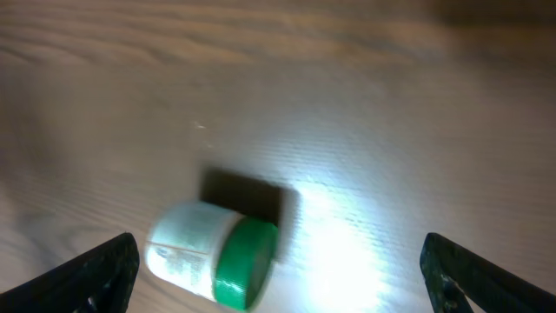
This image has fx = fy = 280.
lens-to-point (78,157) distance (centimetres) ... 30.7
point (399,25) z distance from camera (centimetres) ... 17.3
point (78,276) depth (centimetres) ... 7.3
d(point (279,256), point (291,142)) (centimetres) ... 10.3
point-to-point distance point (399,25)–point (171,65) (centimetres) ... 17.7
direct distance point (443,283)–point (78,276) (centimetres) ... 10.0
point (291,142) z-depth (centimetres) ... 21.6
